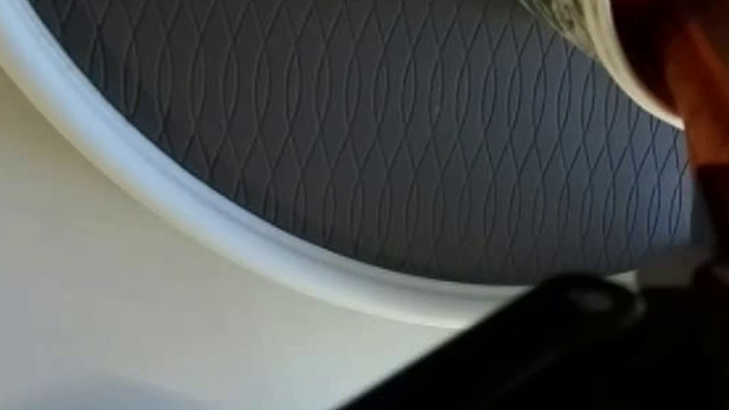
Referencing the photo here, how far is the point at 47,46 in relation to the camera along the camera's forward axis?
1.116 ft

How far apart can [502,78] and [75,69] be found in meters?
0.143

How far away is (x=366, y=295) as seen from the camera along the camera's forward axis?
0.371 metres

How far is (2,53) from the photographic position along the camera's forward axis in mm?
336

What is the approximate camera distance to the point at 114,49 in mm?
347

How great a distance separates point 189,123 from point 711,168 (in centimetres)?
23.1

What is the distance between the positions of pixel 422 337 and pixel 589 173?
96mm

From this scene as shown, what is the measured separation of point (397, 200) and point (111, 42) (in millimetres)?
109

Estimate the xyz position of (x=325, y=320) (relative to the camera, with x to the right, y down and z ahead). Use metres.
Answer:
(-0.014, 0.044, 0.410)

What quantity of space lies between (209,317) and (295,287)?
4.8 centimetres

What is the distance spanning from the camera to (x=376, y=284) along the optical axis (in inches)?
14.76

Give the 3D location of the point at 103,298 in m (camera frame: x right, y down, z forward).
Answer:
(-0.089, 0.032, 0.389)

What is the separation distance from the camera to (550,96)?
379 mm

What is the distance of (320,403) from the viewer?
1.377 feet

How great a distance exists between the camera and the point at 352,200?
0.374 m

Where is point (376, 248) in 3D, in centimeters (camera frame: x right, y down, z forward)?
(0.5, 1.6, 38.1)

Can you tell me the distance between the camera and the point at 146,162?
1.152 ft
